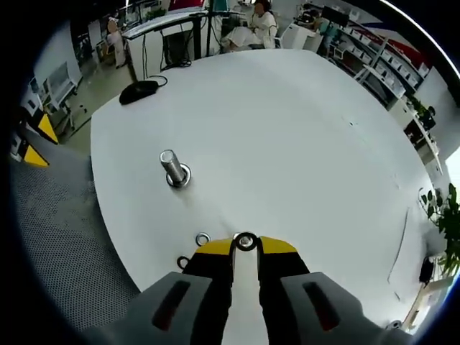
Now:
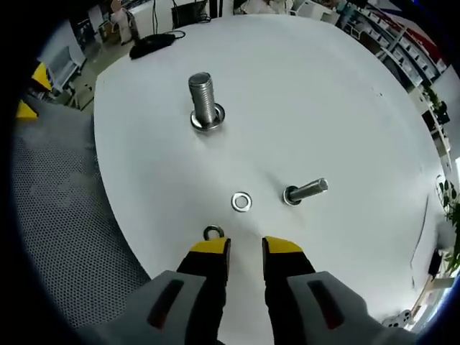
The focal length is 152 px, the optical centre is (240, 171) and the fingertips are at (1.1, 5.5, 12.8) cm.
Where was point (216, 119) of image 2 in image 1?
[185, 178]
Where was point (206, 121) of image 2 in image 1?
[177, 181]
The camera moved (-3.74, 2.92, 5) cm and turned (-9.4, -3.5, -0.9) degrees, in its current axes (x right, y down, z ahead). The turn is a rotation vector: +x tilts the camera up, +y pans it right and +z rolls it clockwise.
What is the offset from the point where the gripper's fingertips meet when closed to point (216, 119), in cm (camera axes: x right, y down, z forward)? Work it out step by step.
Same point in image 1: (185, 178)
Lens distortion: too large to triangulate
Depth ≈ 14.5 cm
Right of the camera ≈ -2.4 cm
Down from the camera ≈ -5.2 cm
Offset = (right, down, depth) - fingertips = (-2.4, -5.2, 14.5) - (1.1, 5.5, 12.8) = (-3.5, -10.7, 1.7) cm
Between the fingers? no
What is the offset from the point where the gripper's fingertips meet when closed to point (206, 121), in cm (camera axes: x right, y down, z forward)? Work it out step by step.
Same point in image 1: (177, 181)
Lens distortion: too large to triangulate
Depth ≈ 14.2 cm
Right of the camera ≈ -3.4 cm
Down from the camera ≈ -4.9 cm
Offset = (right, down, depth) - fingertips = (-3.4, -4.9, 14.2) - (1.1, 5.5, 12.8) = (-4.5, -10.4, 1.4) cm
Between the fingers? no
